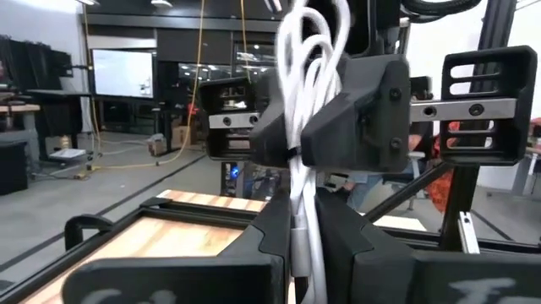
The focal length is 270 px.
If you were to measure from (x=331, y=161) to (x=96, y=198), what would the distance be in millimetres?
3241

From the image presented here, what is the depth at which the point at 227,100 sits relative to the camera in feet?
0.65

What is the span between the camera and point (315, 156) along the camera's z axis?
10.3 centimetres

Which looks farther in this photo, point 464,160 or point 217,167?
point 217,167

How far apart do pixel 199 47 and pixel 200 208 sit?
4.28 m

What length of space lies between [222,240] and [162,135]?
14.815 feet

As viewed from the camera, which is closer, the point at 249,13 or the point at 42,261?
the point at 42,261

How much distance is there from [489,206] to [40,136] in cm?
546.3

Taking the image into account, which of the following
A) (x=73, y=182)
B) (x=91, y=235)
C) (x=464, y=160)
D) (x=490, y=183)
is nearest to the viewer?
(x=464, y=160)

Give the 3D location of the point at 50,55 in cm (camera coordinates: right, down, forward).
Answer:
(-287.0, -127.8, 348.3)

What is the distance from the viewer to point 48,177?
3204 millimetres

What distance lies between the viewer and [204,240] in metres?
0.60

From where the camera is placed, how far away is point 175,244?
0.58 metres

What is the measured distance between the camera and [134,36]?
455.8cm

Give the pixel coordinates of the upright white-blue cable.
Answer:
(312,100)

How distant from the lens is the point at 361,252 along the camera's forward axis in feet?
0.20

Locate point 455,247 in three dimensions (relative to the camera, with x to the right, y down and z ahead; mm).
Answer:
(394, 200, 587)

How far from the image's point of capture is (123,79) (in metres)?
4.66
